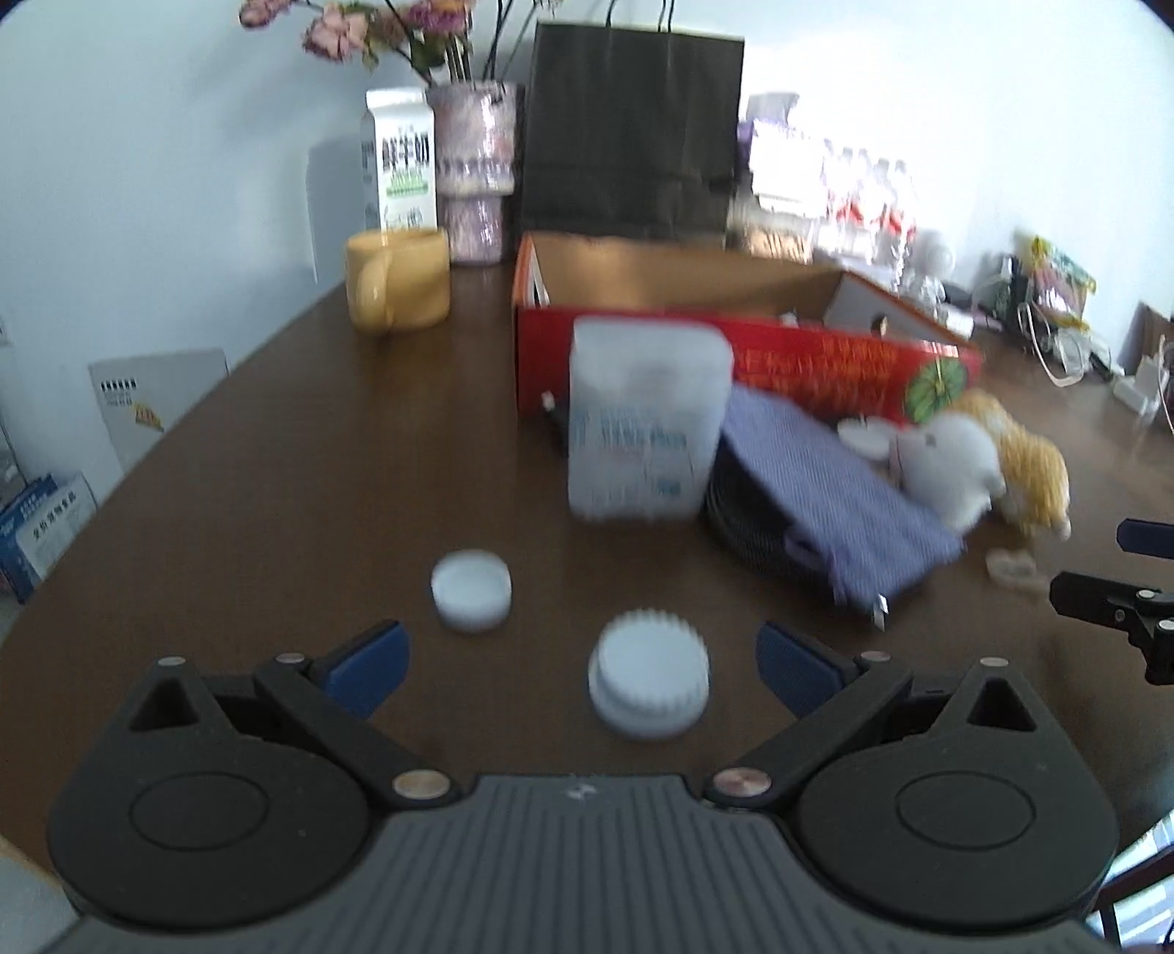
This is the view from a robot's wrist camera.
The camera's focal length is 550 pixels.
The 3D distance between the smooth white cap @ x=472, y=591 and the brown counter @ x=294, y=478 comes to 14 cm.
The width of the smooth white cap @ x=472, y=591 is 3 cm.
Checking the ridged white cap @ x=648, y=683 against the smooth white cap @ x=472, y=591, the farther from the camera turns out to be the smooth white cap.
